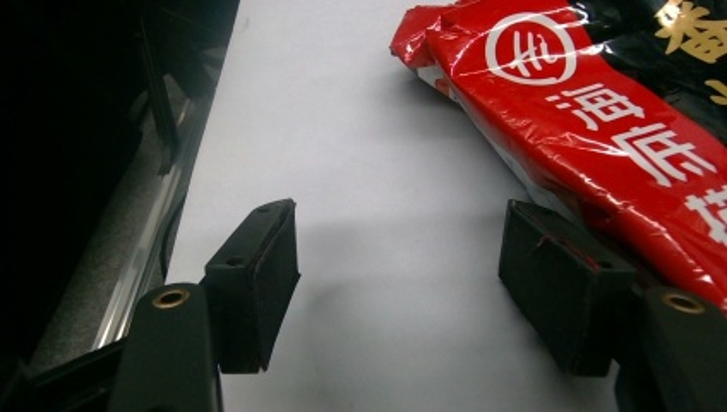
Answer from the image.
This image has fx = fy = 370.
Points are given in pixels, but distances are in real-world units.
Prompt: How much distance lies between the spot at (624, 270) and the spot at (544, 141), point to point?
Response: About 4.0cm

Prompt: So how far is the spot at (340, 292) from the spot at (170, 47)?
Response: About 130.0cm

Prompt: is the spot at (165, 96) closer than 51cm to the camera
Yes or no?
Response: No

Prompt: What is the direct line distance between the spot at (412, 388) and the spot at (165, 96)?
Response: About 127.1cm

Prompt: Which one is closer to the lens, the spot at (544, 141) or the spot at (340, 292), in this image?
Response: The spot at (544, 141)

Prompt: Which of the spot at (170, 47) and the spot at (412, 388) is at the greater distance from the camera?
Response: The spot at (170, 47)

